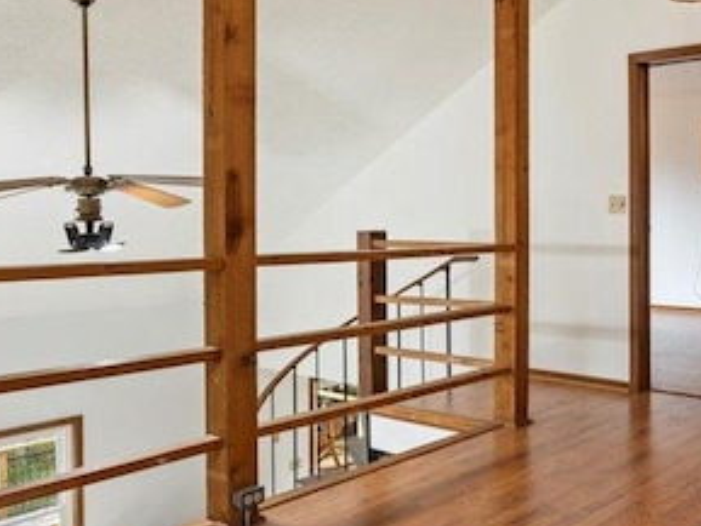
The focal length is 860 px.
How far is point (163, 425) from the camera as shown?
25.7 ft

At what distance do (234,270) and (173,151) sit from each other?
2.82 meters

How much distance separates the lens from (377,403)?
11.9 feet

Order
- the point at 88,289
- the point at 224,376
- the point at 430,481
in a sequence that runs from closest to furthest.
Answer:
the point at 224,376 < the point at 430,481 < the point at 88,289

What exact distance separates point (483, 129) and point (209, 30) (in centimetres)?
318

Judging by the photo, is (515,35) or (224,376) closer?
(224,376)

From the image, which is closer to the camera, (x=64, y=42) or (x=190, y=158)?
(x=64, y=42)

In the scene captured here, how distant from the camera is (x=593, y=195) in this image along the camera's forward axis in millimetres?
5201

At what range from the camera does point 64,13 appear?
13.1 ft

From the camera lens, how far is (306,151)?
239 inches

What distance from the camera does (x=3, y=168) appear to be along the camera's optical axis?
16.7 feet

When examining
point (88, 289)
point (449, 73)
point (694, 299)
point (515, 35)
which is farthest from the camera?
point (694, 299)

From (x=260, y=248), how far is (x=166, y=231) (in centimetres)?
107

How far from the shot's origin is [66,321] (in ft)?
22.8

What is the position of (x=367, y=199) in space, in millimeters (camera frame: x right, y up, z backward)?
(140, 489, -6562)

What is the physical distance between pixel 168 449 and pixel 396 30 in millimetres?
2908

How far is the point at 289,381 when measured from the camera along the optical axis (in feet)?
27.3

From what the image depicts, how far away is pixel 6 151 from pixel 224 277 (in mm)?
2636

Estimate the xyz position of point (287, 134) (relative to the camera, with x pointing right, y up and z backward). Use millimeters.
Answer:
(-409, 864, -5759)

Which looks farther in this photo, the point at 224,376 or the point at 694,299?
the point at 694,299

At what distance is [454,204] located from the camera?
5.96 m

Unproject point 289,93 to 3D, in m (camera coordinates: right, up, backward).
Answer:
(-0.36, 1.04, -5.26)

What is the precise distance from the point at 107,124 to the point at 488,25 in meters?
2.33
